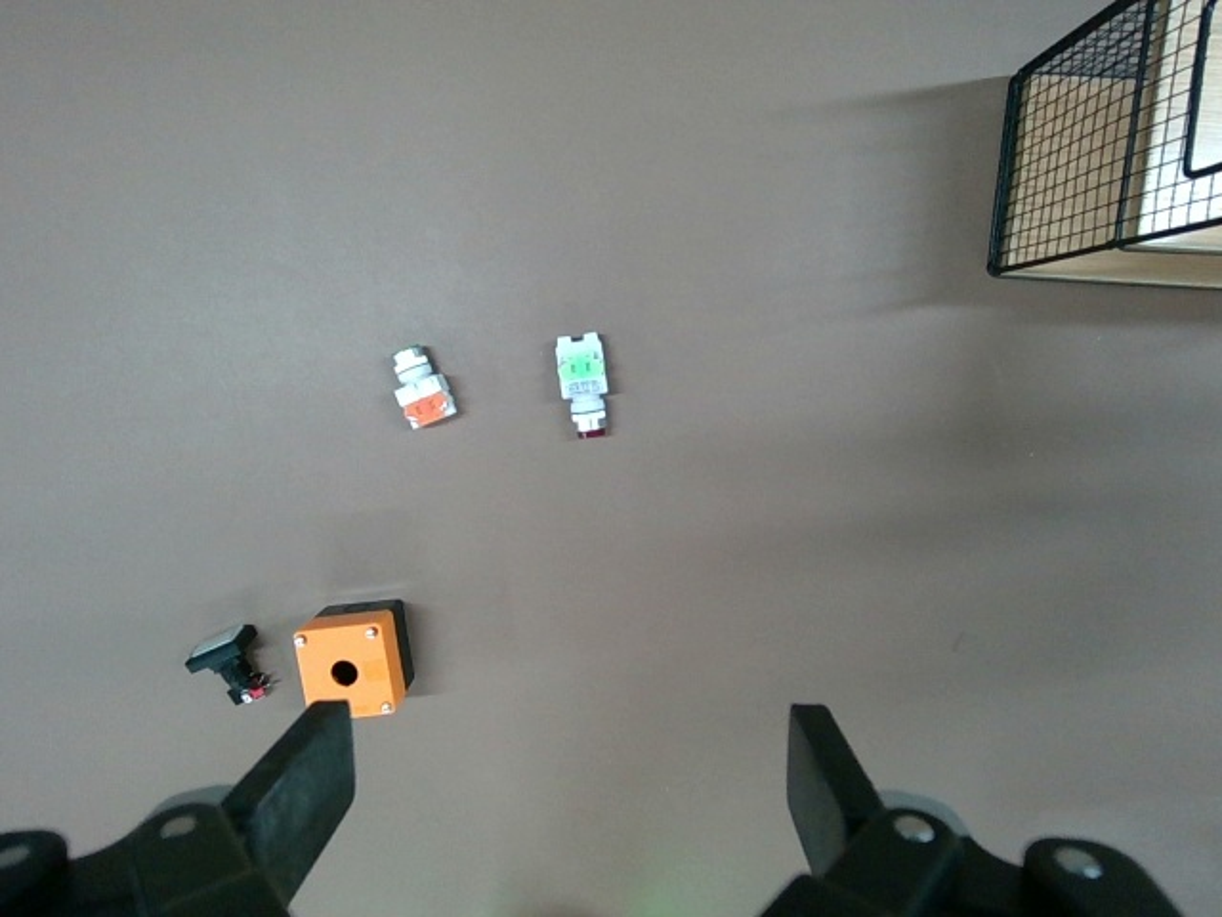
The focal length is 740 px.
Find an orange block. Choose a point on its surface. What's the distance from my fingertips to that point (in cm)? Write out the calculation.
Where the fingertips would meet: at (570, 746), depth ≈ 16.4 cm
Orange block: at (354, 654), depth ≈ 58.9 cm
Forward = object depth - fingertip depth = 58.9 - 16.4 = 42.5 cm
Right of the fingertips ≈ -20.0 cm
Down from the fingertips ≈ 8.8 cm
Straight-line distance = √(forward² + right² + down²) = √(42.5² + (-20.0)² + 8.8²) = 47.8 cm
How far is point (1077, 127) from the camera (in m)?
0.517
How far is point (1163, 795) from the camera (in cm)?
68.4
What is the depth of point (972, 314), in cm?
61.9
